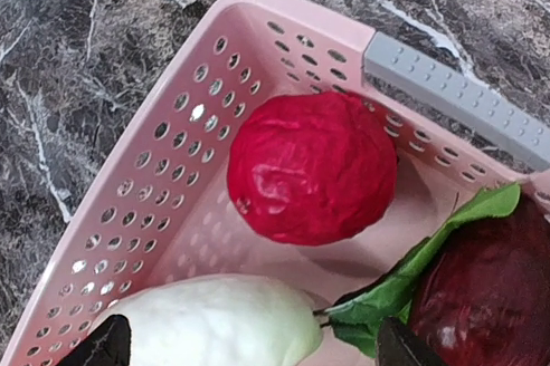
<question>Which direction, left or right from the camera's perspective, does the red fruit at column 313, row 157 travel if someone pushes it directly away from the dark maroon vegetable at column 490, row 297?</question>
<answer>Left</answer>
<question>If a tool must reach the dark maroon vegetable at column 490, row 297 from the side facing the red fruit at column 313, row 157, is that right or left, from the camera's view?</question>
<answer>Left</answer>
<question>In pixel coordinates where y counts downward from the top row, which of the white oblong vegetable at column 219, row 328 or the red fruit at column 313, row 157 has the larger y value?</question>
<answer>The white oblong vegetable</answer>
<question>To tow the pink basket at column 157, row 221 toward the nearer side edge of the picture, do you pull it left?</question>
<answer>Yes</answer>
